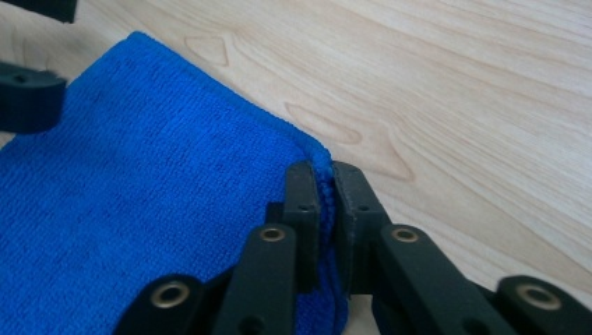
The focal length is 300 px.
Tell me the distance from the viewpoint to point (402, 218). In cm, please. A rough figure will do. Maybe 11 cm.
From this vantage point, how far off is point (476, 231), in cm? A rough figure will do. The depth is 11 cm.
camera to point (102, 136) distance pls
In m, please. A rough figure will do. It's about 0.11 m away.
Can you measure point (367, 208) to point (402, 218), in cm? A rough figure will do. Around 4 cm.
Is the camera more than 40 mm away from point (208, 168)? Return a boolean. True
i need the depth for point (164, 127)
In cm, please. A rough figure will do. The depth is 11 cm.
